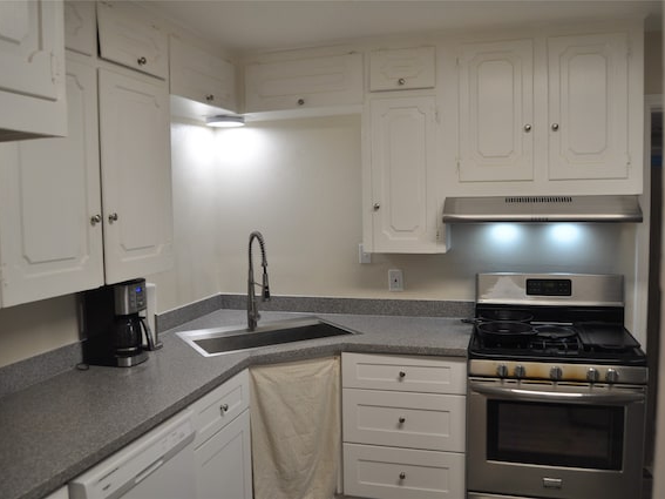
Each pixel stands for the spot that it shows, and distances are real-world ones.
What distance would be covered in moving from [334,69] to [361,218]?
2.68ft

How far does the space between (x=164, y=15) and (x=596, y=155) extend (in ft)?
6.59

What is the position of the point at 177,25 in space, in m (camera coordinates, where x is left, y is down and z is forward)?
(0.69, -0.99, 2.64)

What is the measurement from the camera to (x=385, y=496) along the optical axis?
2.80m

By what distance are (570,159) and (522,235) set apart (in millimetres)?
494

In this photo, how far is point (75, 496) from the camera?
59.7 inches

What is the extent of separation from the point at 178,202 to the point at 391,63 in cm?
130

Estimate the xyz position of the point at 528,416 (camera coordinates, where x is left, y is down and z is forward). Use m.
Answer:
(-0.84, 0.72, 2.55)

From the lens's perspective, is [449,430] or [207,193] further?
[207,193]

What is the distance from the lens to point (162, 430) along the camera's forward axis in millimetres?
1864

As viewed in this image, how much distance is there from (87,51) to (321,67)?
4.10ft

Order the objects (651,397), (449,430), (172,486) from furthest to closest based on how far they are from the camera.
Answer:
(651,397)
(449,430)
(172,486)

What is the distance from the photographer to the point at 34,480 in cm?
142

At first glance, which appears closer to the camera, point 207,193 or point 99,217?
point 99,217

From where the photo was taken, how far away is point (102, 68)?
2.14 m

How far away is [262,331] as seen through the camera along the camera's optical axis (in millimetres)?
3059

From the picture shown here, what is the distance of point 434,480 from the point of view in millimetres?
2720

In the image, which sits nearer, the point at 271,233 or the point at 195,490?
the point at 195,490

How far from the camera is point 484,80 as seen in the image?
9.19ft

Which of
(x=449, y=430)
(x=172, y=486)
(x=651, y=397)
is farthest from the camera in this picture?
(x=651, y=397)

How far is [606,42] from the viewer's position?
105 inches

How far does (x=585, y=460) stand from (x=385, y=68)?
2.00 meters

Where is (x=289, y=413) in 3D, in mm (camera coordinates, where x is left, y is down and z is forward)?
(197, 744, 2694)
